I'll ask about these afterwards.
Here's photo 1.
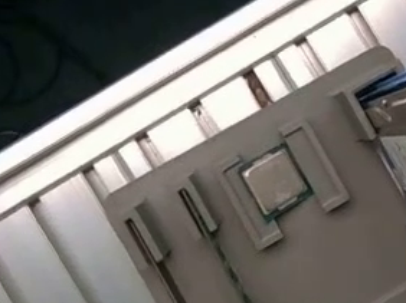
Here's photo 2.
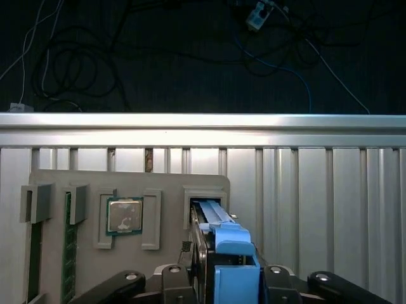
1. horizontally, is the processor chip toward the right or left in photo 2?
Left
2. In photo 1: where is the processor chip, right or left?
Right
